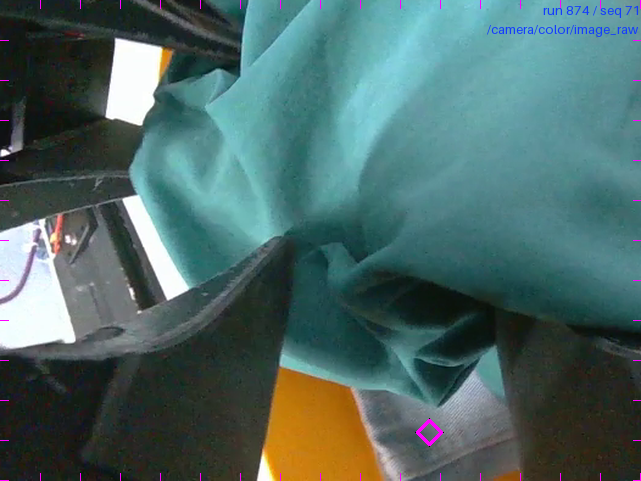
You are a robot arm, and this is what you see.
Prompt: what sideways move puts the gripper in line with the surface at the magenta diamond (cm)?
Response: 1.8 right

